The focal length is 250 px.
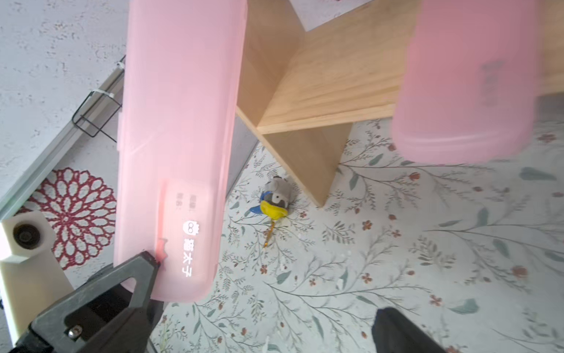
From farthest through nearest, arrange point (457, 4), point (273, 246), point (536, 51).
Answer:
point (273, 246), point (457, 4), point (536, 51)

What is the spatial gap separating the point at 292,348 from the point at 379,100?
34.1 cm

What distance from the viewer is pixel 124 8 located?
0.548m

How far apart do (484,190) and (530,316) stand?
0.472 ft

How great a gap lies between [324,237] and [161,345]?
431 millimetres

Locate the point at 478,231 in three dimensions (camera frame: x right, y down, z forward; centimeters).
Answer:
(24.5, 6.5, 33.1)

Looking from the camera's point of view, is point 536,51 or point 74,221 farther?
point 74,221

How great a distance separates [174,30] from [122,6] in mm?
548

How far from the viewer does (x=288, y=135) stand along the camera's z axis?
403 mm

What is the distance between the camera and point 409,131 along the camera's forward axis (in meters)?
0.180

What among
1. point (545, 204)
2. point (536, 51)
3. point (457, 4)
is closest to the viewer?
point (536, 51)

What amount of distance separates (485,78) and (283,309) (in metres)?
0.381

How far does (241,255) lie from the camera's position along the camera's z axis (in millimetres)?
531

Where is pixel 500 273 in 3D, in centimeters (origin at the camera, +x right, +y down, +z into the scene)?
(24.3, 10.2, 29.8)

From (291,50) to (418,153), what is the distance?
0.973ft

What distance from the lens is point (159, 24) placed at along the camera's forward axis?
169 mm

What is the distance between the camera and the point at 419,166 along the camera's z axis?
16.74 inches

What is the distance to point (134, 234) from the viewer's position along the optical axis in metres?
0.179

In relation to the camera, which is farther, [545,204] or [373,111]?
[545,204]

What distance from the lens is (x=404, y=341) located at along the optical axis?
0.274ft

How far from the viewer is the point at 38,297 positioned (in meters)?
0.177

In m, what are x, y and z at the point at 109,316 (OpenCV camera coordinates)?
(-0.142, 0.106, 0.186)

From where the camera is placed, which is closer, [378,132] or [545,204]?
[545,204]
